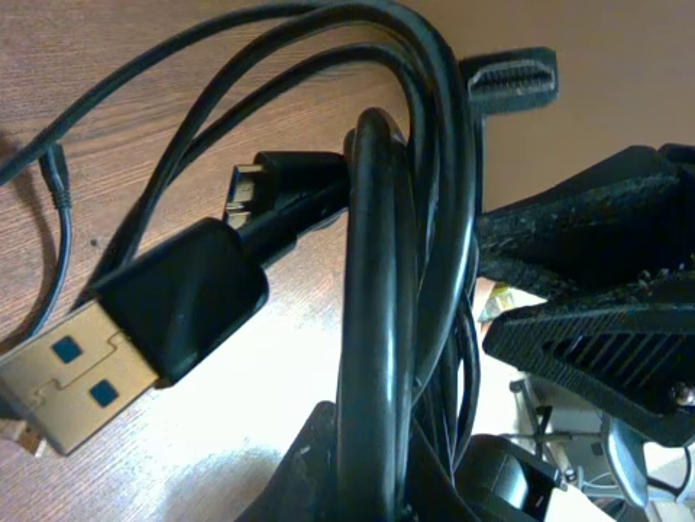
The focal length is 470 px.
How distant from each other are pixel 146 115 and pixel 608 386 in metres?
0.357

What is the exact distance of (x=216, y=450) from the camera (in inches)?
13.19

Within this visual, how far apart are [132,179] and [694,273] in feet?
1.102

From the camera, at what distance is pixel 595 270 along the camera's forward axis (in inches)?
6.41

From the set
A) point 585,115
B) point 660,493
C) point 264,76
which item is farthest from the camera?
point 660,493

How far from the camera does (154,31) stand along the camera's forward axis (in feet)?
1.281

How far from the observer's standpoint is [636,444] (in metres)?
2.359

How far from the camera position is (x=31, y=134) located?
0.300 meters

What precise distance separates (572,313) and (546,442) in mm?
3090

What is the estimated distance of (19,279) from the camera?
275 millimetres

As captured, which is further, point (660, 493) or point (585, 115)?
point (660, 493)

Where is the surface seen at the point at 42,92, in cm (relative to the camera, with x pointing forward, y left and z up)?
(31.1, 19.6, 10.9)

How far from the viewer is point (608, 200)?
0.149m

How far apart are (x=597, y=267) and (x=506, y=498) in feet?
0.650

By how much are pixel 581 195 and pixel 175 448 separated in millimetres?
290

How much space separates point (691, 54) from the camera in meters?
0.560

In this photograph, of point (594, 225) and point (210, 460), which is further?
point (210, 460)

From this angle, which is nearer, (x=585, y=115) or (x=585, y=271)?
(x=585, y=271)

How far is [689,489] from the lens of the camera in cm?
234.8

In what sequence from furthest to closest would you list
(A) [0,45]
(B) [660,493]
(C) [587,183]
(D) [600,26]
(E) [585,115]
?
(B) [660,493] > (E) [585,115] > (D) [600,26] > (A) [0,45] > (C) [587,183]

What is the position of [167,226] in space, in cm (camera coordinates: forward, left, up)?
(35.2, 13.2, 2.5)

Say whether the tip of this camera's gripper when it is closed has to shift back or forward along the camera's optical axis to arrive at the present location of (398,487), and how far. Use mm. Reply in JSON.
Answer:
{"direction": "back", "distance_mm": 33}

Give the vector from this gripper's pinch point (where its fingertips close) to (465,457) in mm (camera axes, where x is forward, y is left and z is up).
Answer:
(228, -79, -103)

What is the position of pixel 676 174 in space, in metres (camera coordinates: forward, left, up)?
(0.148, -0.108, 0.028)

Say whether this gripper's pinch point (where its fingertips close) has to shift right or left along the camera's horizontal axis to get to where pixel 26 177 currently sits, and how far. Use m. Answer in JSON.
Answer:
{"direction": "left", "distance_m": 0.197}

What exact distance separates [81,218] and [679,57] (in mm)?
684

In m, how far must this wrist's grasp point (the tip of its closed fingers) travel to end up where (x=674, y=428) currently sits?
0.106
